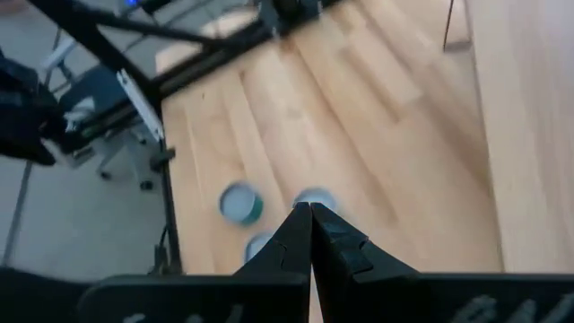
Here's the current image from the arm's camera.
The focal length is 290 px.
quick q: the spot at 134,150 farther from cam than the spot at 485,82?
Yes
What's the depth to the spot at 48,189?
209 centimeters
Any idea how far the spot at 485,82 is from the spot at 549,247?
16 centimeters
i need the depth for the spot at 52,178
214 centimeters
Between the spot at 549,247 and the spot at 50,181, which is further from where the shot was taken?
The spot at 50,181
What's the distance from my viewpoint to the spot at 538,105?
25 centimeters
